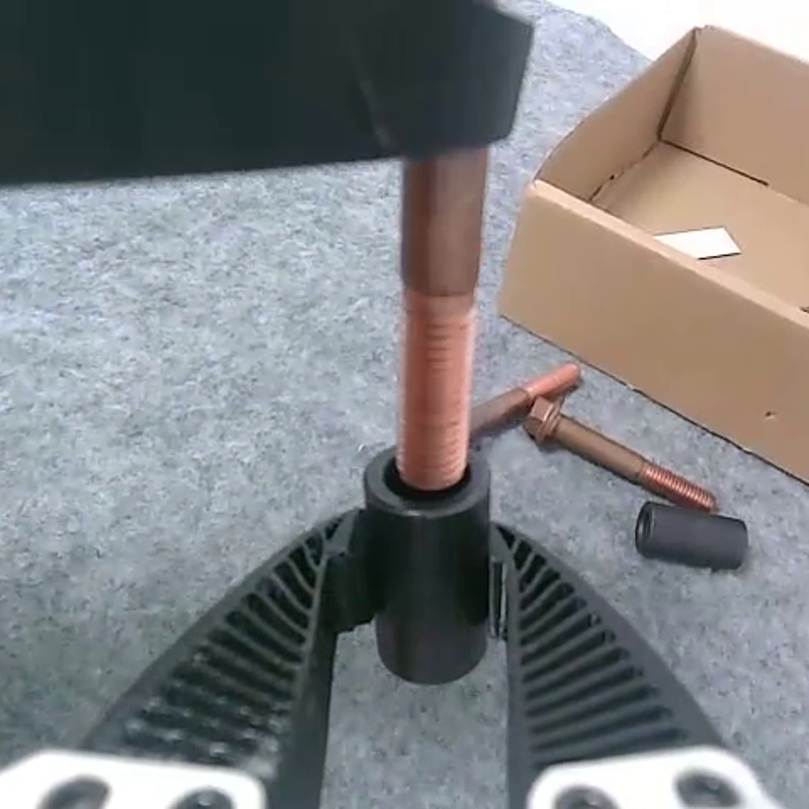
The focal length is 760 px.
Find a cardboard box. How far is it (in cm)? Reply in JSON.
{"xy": [723, 381], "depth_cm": 29.0}
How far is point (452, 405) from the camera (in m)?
0.100
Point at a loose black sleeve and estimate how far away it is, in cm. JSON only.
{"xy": [691, 533], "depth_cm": 26.1}
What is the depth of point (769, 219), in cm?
40.1
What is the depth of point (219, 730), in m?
0.082
